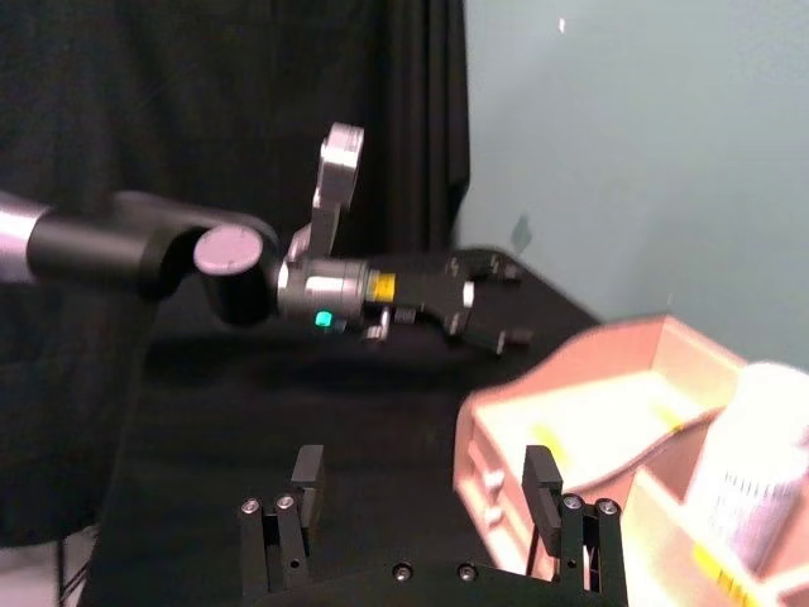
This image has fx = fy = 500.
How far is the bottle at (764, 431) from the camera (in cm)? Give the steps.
Actual size ≈ 9.6 cm
Edge pixels: (725, 543), (788, 367)
Apparent size = √((788 - 725)² + (543 - 367)²) = 187 px
Depth = focal length × actual size / apparent size = 500 × 9.6 / 187 = 25.7 cm
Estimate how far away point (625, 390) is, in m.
0.409
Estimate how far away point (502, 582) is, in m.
0.102
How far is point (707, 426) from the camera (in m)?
0.303
